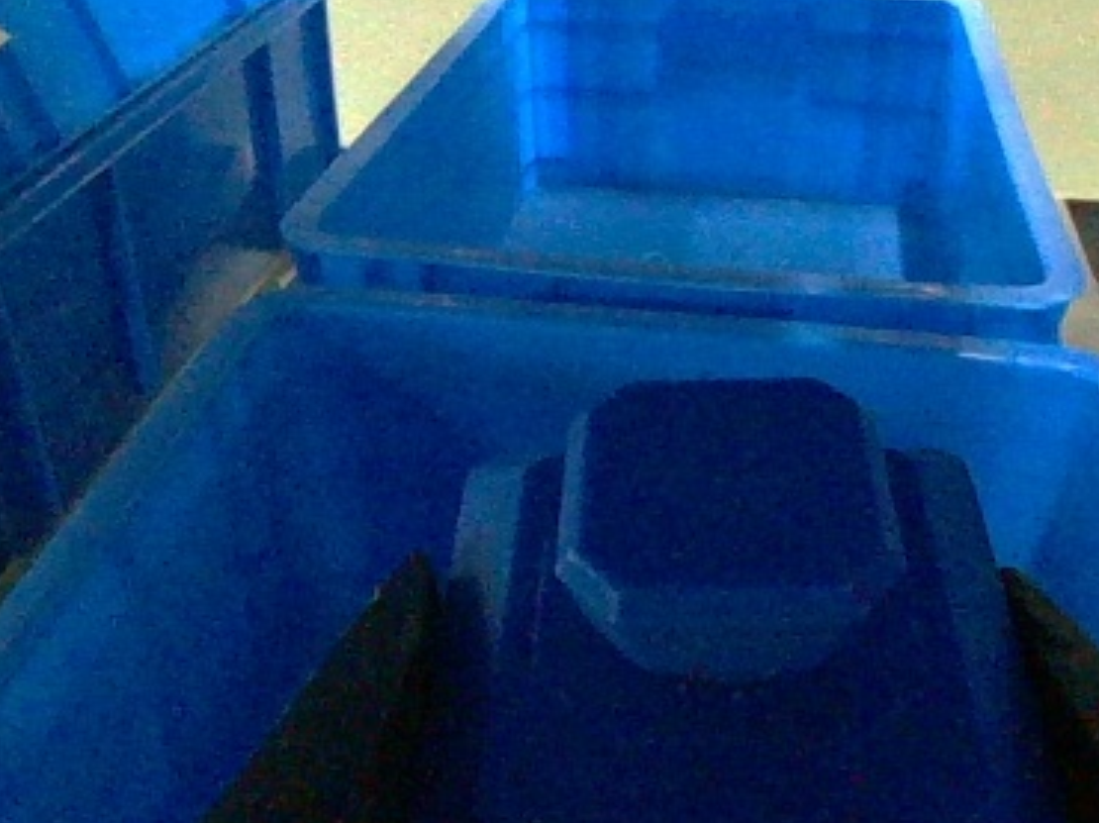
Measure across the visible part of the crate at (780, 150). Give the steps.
Real size ≈ 31.4 cm
Edges: (378, 119), (1038, 171)
Size in the image = √((1038 − 378)² + (171 − 119)²) = 662 px
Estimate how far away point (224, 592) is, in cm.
40.1
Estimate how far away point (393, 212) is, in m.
0.59
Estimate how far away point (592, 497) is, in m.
0.08
